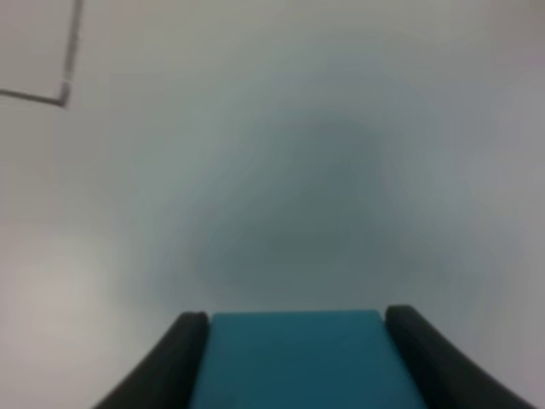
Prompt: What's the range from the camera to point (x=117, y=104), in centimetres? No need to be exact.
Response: 24

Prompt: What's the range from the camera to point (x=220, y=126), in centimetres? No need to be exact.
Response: 25

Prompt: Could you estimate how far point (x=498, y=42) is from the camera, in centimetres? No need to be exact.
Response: 27

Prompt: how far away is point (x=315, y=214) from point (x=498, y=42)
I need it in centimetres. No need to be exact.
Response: 13

